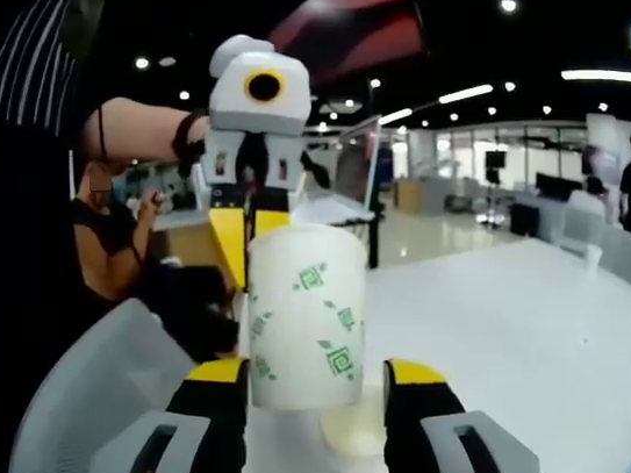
Which is farther away in this picture, the point at (360,251) or the point at (367,193)?
point at (367,193)
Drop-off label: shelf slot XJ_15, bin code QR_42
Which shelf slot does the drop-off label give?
XJ_15
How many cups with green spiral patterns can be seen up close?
One
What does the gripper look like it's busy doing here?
Handling a paper cup
How much more remote from the camera is the point at (169,171) than the point at (271,450)? Use centimeters. Round it. Digits only.
486
the depth at the spot at (353,167)? Use centimeters. Round it. Digits only.
67
Estimate how far from the lens the point at (493,150) is. Use centimeters. Round it. Digits only.
343
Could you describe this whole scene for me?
A gripper with black and yellow fingers is in front of a white table, with a white cup decorated with green spiral patterns between its fingers. Another gripper with yellow tips reaches in from above, held by someone's arm. Behind them is a bright, open office-like room with a dark ceiling, lights, windows and a few people.
